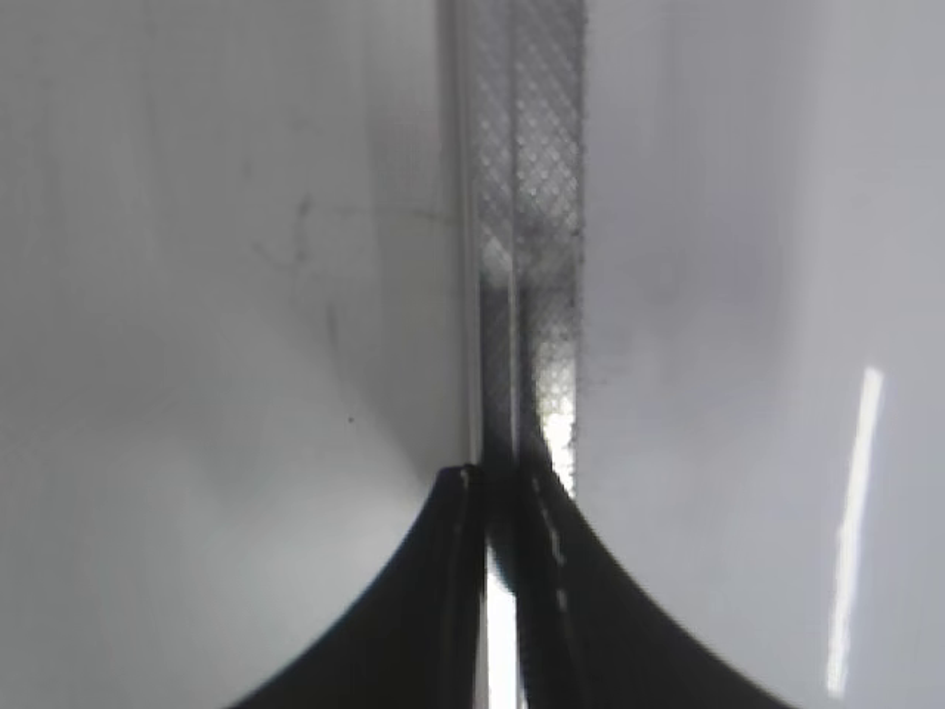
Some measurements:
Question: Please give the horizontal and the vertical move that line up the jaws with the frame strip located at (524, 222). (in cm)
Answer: Right 0.6 cm; up 4.9 cm

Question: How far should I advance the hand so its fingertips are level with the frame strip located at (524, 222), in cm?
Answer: Roughly 0.7 cm

